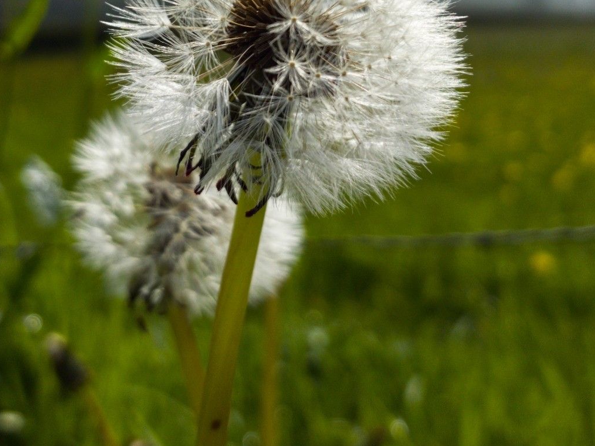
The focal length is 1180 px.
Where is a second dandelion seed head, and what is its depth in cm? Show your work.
Position in the image: (164, 225)
Opposite edges: (75, 164), (276, 288)
Size in the image = √((276 - 75)² + (288 - 164)²) = 236 px
Real size ≈ 4.2 cm
Distance = focal length · real size / size in the image = 1180 · 4.2 / 236 = 21.0 cm
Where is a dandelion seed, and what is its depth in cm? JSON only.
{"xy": [284, 48], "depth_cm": 16.9}
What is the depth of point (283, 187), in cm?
16.1
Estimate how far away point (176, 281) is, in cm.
20.0
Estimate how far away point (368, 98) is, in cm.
17.0
